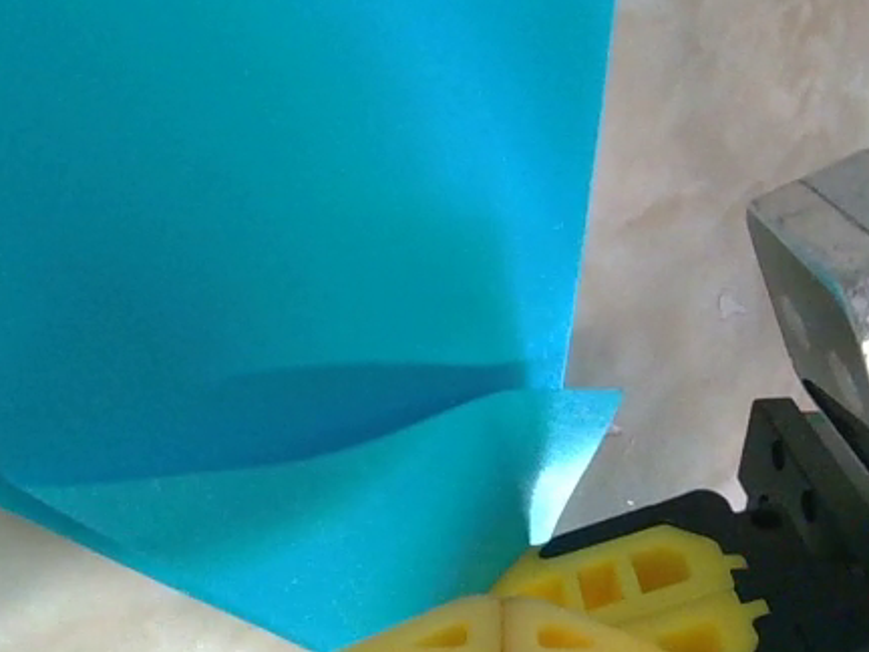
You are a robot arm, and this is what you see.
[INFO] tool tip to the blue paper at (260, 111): 7 centimeters
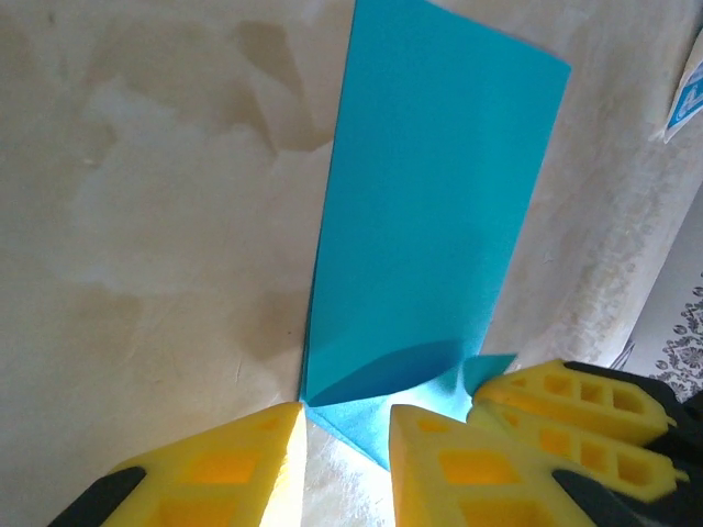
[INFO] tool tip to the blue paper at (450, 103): 8 centimeters
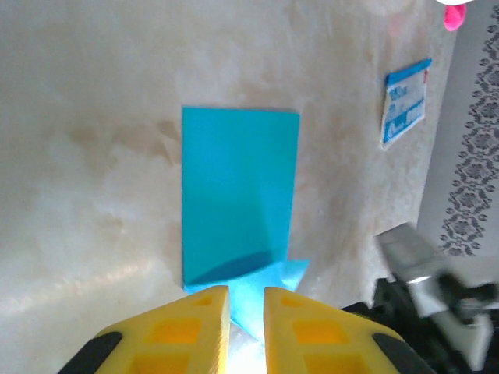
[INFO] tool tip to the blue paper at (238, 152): 10 centimeters
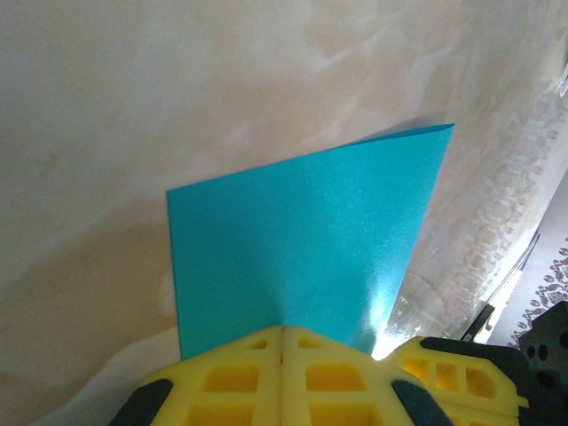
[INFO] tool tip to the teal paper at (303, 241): 3 centimeters
